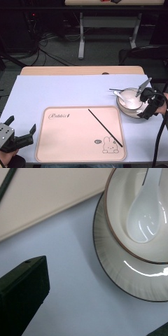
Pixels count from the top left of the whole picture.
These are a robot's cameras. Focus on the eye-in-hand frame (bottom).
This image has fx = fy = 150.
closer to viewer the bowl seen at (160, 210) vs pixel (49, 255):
bowl seen at (160, 210)
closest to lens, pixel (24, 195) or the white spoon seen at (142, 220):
white spoon seen at (142, 220)
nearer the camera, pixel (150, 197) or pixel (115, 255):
pixel (150, 197)
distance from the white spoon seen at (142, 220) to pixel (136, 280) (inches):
3
